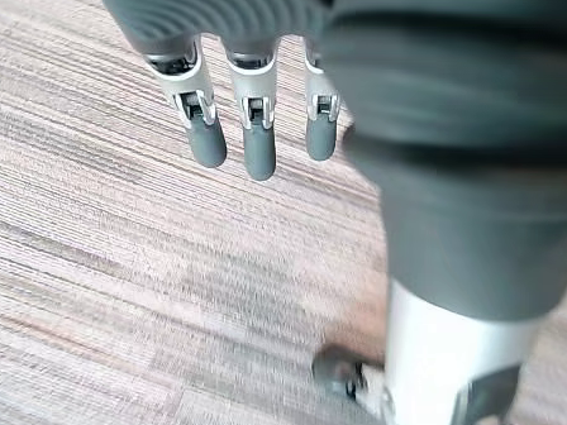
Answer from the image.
The distance from the camera to pixel [472, 304] comes out to 2.4 inches.
Measured from the camera, pixel [242, 176] is 19.6 inches away.
The range from the camera to pixel [275, 182] is 19.6 inches.
Along the camera's viewing axis, pixel [384, 42] is 2.0 inches out.
Of the two, pixel [93, 6] and pixel [241, 76], the one nearest the camera is pixel [241, 76].
